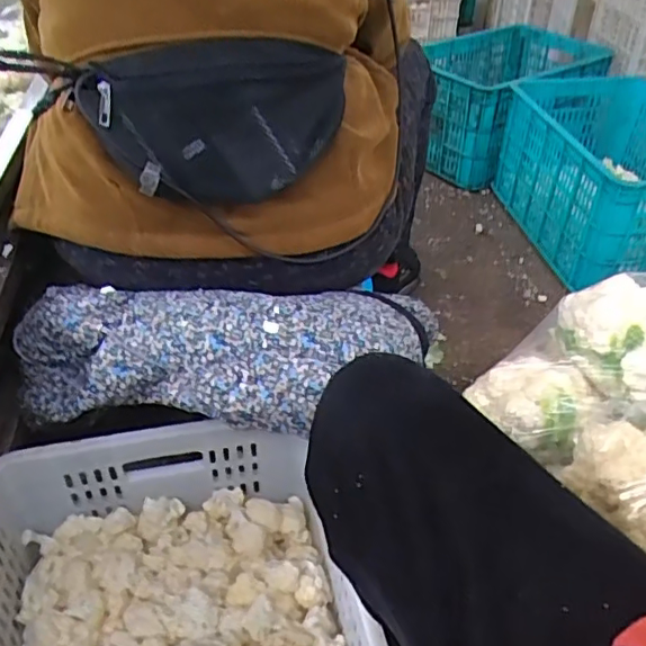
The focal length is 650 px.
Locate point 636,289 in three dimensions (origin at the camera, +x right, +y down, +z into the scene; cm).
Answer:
(32.4, -3.4, 66.8)

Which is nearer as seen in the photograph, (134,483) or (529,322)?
(134,483)

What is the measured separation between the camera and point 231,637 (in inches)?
24.68

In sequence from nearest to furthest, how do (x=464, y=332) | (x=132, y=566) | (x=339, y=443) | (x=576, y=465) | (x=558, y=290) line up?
(x=339, y=443) → (x=576, y=465) → (x=132, y=566) → (x=464, y=332) → (x=558, y=290)

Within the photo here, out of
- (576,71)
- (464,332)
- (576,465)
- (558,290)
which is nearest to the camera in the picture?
(576,465)

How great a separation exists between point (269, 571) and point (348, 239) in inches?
14.34

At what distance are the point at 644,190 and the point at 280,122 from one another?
87.7 cm

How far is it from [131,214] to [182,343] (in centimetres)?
15.2

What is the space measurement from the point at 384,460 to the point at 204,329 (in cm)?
27.7

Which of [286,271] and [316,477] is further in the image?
[286,271]

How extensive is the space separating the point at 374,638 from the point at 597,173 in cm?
106.3

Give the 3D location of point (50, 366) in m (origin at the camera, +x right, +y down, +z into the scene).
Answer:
(-0.300, 0.048, 0.711)

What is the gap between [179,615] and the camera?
0.643 metres

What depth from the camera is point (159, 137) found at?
612 mm

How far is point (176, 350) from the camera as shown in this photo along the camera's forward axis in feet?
2.134

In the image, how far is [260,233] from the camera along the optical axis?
68.4cm

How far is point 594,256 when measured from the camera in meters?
1.343

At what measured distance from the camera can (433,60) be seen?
2233 millimetres

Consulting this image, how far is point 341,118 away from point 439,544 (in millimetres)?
460

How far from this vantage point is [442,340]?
1244 millimetres

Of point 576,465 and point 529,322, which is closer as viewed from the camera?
point 576,465

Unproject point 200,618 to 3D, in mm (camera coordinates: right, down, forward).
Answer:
(-121, 292, 639)

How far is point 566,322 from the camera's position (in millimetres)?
705
